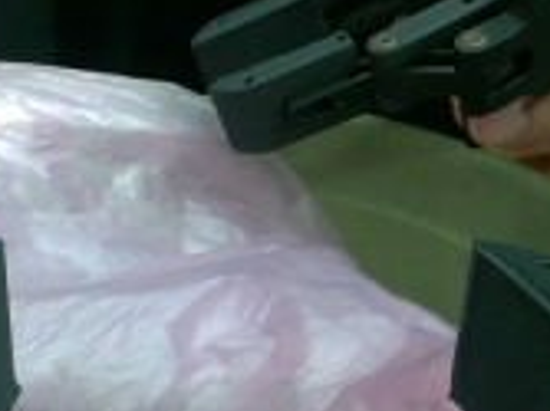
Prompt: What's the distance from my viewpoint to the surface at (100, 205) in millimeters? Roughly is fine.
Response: 196 mm

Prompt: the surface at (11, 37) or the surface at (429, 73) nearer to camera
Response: the surface at (429, 73)

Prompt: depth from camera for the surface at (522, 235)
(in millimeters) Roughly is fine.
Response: 246 mm

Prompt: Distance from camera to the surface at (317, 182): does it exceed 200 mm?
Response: yes

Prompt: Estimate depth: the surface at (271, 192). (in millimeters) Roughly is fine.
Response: 220 mm

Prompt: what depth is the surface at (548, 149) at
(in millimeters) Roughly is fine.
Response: 242 mm

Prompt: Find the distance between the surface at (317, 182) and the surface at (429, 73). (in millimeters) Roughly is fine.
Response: 82 mm

